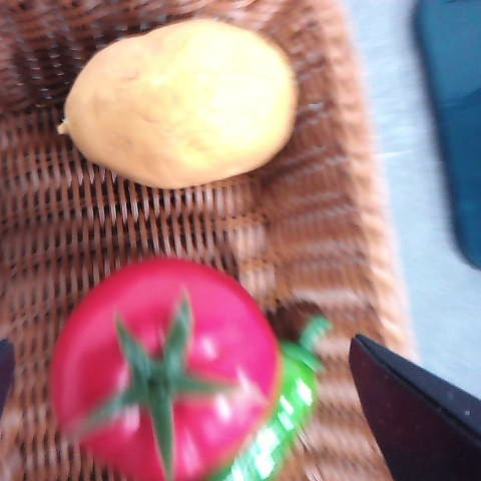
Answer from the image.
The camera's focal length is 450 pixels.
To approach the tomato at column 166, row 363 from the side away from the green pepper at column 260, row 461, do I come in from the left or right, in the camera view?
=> left
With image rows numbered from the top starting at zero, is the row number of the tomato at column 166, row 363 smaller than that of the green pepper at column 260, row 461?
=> yes
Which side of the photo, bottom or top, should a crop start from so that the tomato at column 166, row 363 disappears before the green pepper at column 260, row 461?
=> top
